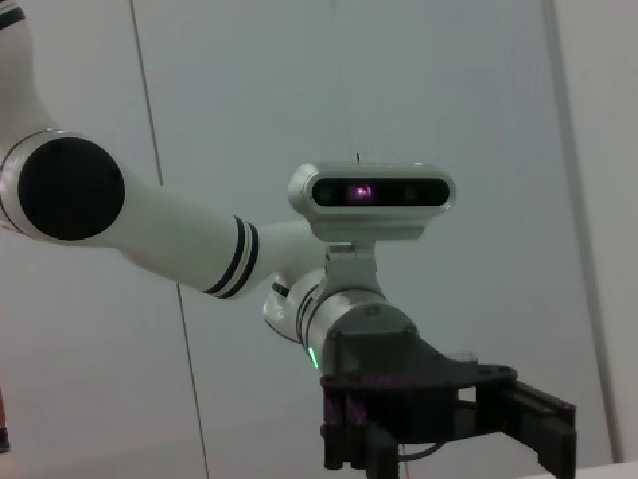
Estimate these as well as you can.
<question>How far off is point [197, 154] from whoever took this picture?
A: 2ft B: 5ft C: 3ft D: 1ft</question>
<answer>B</answer>
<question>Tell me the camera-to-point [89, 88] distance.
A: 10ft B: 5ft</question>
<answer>B</answer>
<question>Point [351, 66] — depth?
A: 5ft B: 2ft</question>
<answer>A</answer>
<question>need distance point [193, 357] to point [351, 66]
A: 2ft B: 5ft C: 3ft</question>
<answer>A</answer>
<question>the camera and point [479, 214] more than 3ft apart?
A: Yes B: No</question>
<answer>A</answer>
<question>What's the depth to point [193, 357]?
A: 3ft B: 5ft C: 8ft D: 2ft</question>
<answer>B</answer>
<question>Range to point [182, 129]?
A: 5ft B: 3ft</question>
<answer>A</answer>
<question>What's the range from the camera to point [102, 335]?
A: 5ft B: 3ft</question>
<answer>A</answer>
